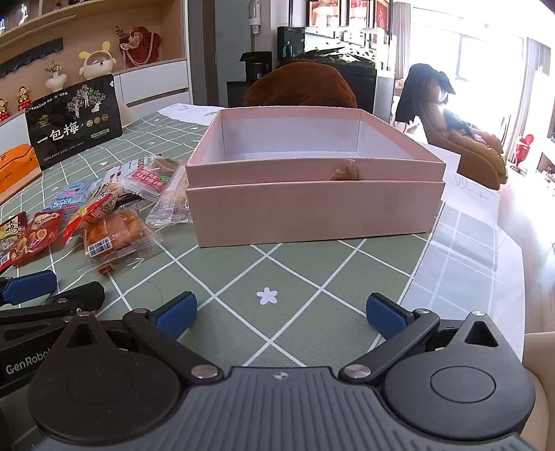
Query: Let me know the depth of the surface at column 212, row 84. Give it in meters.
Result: 2.825 meters
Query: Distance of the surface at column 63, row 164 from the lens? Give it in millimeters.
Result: 386 millimeters
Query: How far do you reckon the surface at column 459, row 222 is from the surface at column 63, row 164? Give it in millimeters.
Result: 679 millimeters
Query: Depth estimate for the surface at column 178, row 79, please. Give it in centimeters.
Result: 122.5 centimeters
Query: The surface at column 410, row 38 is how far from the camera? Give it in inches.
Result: 117.0 inches
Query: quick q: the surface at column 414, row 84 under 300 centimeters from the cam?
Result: yes
